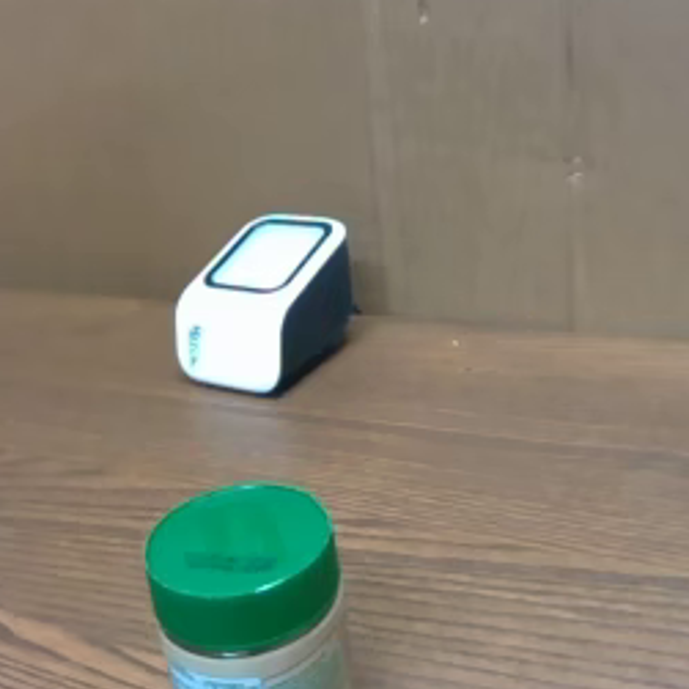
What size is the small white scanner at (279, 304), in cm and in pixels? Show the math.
Real span ≈ 12.4 cm
Endpoints: (177, 304), (352, 304)
Span in the image = 352 − 177 = 175 px
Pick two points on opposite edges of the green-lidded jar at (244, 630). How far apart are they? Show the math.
Real span ≈ 6.2 cm
Endpoints: (162, 645), (344, 614)
Span in the image = √((344 − 162)² + (645 − 614)²) = 185 px
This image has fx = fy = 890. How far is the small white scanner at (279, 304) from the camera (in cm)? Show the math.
Distance = focal length × real span / span in the image = 890 × 12.4 / 175 = 63.1 cm
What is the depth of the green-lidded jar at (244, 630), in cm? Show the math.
Distance = focal length × real span / span in the image = 890 × 6.2 / 185 = 29.8 cm
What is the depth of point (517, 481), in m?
0.475
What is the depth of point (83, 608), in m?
0.416
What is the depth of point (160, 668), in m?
0.374
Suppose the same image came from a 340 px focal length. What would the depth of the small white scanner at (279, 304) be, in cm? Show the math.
Distance = focal length × real span / span in the image = 340 × 12.4 / 175 = 24.1 cm
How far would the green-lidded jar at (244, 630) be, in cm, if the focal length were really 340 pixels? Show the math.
Distance = focal length × real span / span in the image = 340 × 6.2 / 185 = 11.4 cm
